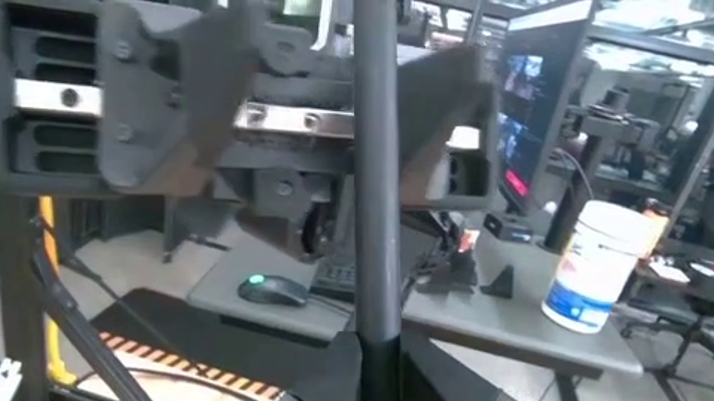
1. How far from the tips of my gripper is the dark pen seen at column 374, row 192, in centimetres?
3.5 centimeters
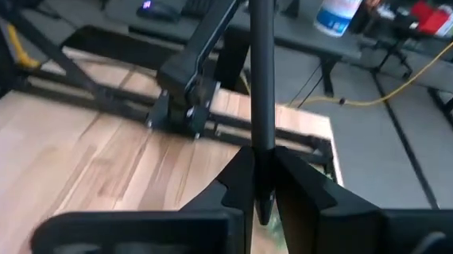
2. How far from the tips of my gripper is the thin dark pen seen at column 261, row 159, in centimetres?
0.8 centimeters
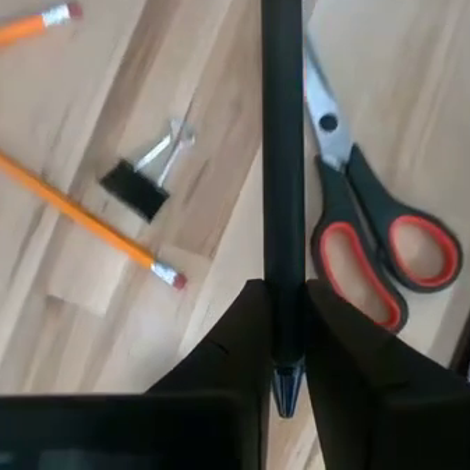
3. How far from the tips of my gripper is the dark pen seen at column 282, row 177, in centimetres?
2.9 centimeters
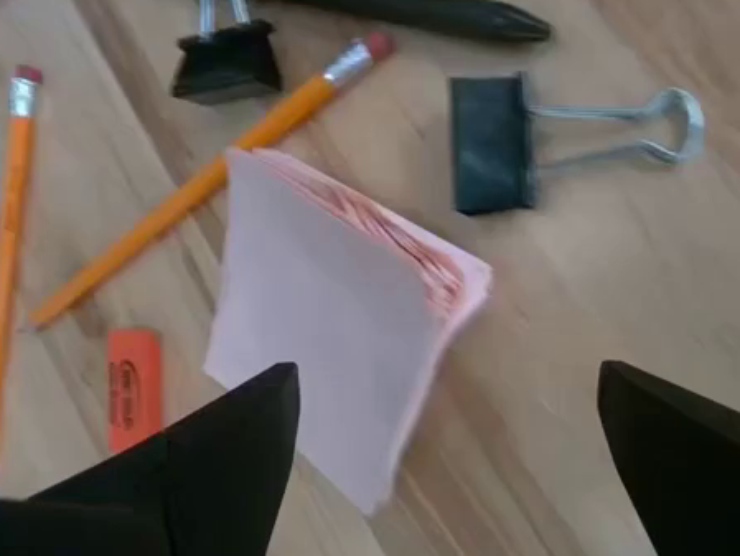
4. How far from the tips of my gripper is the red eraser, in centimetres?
13.4 centimeters
